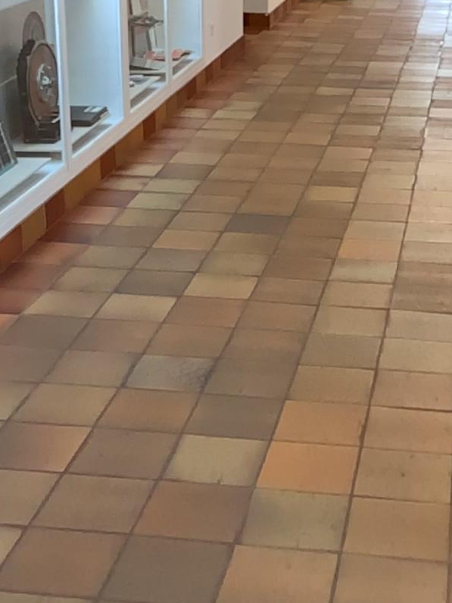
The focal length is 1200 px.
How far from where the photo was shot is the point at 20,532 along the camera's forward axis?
3.00 m

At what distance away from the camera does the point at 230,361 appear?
3866 millimetres

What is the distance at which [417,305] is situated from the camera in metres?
4.25

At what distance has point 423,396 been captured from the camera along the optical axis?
3.61 meters

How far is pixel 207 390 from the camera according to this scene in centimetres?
368

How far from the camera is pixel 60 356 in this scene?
154 inches

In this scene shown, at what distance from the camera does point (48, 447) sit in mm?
3377
